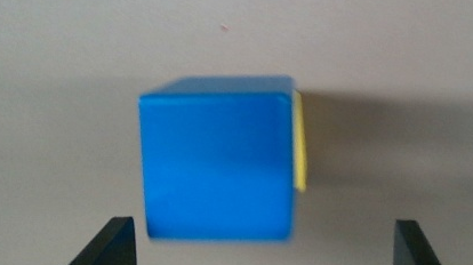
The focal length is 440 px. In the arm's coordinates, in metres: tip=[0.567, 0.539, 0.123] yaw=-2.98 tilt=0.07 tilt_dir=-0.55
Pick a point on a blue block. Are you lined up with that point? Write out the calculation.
Blue block: pixel (218, 159)
Spot straight below the gripper: (290, 149)
Offset right in the picture ~ -0.014 m
Offset up in the picture ~ 0.034 m (measured parallel to the ground, though from here the point appears below the landing spot)
Picture right, in the arm's axes = (cos(yaw), sin(yaw)) = (cos(-2.98), sin(-2.98)) = (-0.987, -0.161)
Picture up, in the arm's axes = (-sin(yaw), cos(yaw)) = (0.161, -0.987)
Move = offset right * picture right + offset up * picture up = -0.014 * (-0.987, -0.161) + 0.034 * (0.161, -0.987) = (0.019, -0.031) m
New position = tip + move = (0.567, 0.539) + (0.019, -0.031) = (0.586, 0.508) m
Length of the move = sqrt(0.019**2 + (-0.031)**2) = 0.036 m
Lined up (within 0.02 m)? 0.036 >= 0.02, so no
